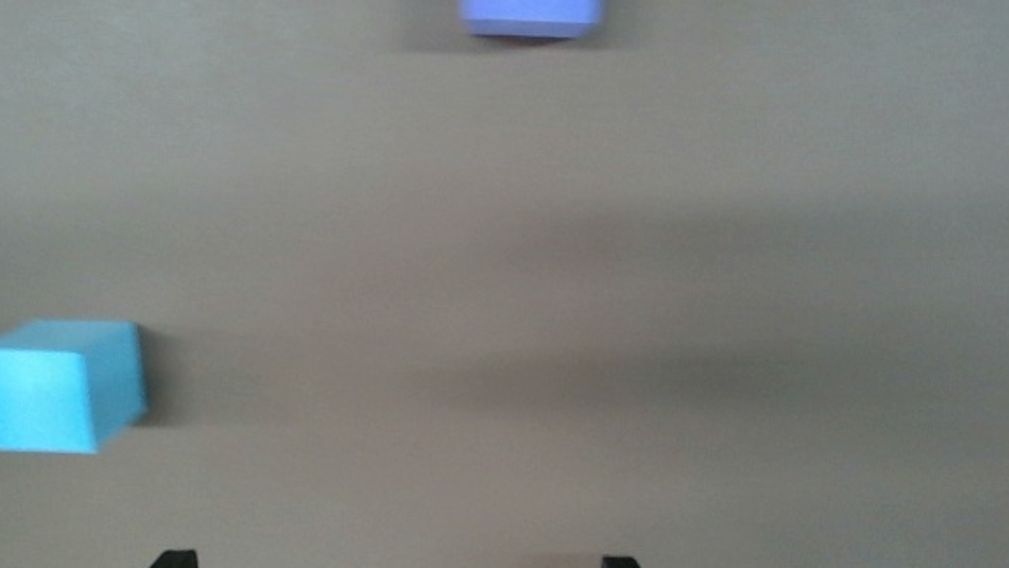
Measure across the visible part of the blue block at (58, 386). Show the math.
Actual size ≈ 7.8 cm
Opposite edges: (58, 321), (58, 452)
Size in pixels = 452 − 321 = 131 px
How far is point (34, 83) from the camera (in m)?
0.380
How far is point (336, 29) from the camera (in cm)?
36.7
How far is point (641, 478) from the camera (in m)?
0.440
